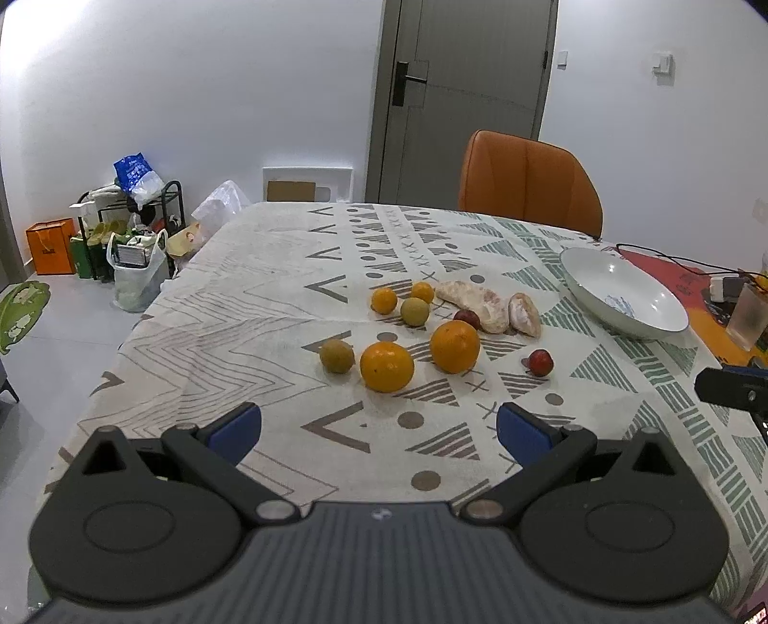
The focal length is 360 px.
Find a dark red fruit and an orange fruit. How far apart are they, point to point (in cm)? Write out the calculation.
Dark red fruit: pixel (540, 360), depth: about 28.3 cm
Orange fruit: pixel (385, 363), depth: about 24.9 cm
Difference in the image plane: about 13.3 cm
Depth difference = 28.3 - 24.9 = 3.4 cm
Straight-line distance = sqrt(difference in the image plane^2 + depth difference^2) = sqrt(13.3^2 + 3.4^2) = 13.7 cm
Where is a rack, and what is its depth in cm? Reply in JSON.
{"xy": [163, 200], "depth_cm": 145.4}
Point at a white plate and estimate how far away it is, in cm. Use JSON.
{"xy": [617, 291], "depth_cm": 44.4}
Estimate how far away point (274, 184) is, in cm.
163.8
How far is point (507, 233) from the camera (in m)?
0.563
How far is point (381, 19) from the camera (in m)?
1.238
